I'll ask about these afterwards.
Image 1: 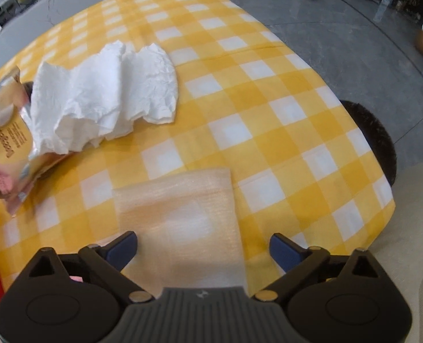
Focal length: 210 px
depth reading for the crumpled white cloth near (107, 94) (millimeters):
163
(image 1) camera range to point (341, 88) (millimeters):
798
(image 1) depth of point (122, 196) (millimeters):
169
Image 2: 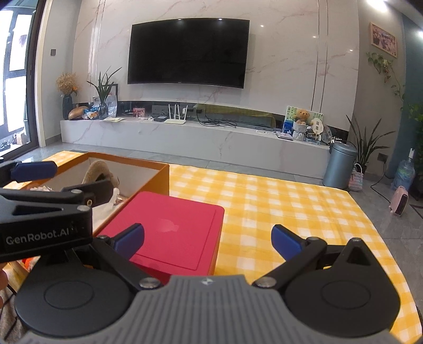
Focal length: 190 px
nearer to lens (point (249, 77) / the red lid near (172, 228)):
red lid near (172, 228)
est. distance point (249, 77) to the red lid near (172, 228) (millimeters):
1925
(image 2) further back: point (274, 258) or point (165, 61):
point (165, 61)
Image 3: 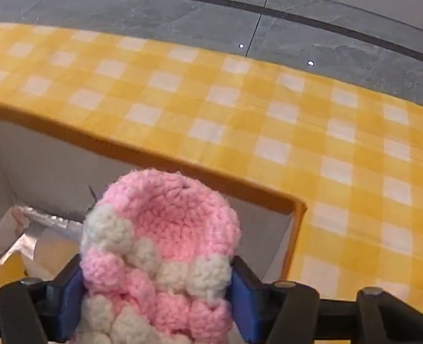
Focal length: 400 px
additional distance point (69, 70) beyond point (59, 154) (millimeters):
192
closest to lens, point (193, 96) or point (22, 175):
point (22, 175)
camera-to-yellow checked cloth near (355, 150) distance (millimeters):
393
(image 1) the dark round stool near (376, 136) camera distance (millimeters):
429
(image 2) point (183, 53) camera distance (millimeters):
1680
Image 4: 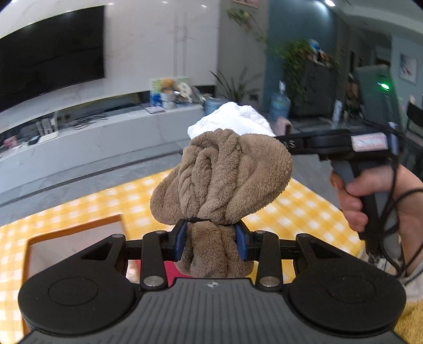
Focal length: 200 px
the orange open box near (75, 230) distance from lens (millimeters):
275
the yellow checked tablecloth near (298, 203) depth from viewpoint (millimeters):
509
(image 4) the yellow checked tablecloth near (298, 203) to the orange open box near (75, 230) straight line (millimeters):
525
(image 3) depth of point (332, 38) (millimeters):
1313
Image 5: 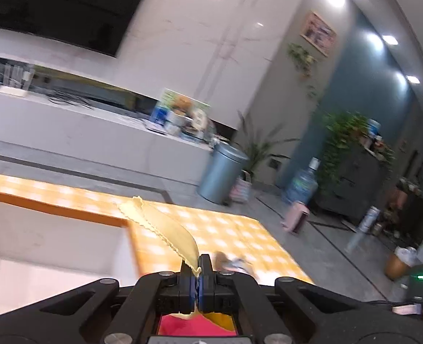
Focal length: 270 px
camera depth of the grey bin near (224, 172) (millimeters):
2023
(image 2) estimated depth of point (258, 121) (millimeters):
1945
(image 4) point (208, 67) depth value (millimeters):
1963
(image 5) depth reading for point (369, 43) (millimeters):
2737
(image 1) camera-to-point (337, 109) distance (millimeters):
202
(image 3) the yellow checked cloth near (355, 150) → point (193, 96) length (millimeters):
176
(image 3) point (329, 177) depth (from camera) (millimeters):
369
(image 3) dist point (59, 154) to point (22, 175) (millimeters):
56
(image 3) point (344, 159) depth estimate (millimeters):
383
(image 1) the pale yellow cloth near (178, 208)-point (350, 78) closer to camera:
pale yellow cloth near (178, 208)
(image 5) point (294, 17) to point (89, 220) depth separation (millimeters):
1869
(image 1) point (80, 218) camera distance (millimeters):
161
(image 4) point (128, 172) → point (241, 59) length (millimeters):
1897
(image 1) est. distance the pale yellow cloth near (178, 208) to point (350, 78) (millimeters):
1095
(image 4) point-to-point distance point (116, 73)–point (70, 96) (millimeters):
487
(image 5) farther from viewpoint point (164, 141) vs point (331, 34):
point (331, 34)
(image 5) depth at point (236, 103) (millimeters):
2362
